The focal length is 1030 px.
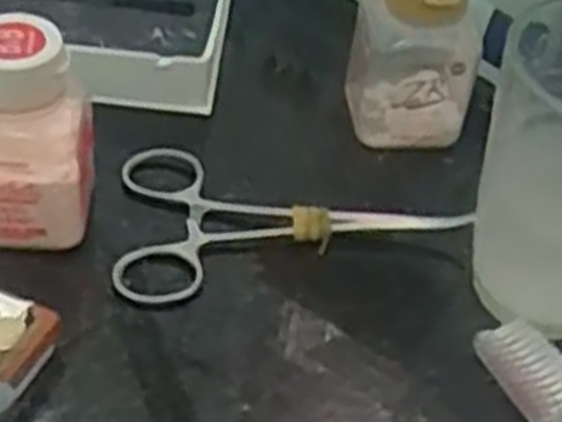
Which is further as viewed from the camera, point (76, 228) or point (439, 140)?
point (439, 140)

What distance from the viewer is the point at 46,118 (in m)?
0.314

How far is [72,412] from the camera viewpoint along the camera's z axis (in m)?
0.298

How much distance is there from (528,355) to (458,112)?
0.348 ft

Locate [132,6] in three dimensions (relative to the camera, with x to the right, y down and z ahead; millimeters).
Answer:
(-59, -81, 404)

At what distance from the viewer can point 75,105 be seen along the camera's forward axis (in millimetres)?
317

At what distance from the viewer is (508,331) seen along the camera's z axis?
1.056 ft

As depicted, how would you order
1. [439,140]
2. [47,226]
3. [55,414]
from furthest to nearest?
[439,140] → [47,226] → [55,414]

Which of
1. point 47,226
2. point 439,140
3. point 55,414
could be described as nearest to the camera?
point 55,414

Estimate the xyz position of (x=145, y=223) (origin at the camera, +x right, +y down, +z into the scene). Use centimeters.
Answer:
(-4.6, 0.4, 35.1)

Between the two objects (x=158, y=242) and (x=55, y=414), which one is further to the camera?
(x=158, y=242)

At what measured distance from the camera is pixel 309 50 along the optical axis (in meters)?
0.518

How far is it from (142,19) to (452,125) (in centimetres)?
12.6

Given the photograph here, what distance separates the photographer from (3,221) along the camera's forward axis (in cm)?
32.5

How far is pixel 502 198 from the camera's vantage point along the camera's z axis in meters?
0.318

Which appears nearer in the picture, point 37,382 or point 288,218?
point 37,382

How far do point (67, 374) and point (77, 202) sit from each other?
0.175 feet

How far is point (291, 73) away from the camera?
1.740ft

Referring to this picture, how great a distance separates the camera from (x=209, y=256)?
1.137ft

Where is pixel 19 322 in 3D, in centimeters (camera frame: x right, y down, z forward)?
(-7.3, 3.1, 28.8)

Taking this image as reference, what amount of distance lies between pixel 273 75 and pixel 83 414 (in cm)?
27.9

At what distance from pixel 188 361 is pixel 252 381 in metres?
0.021
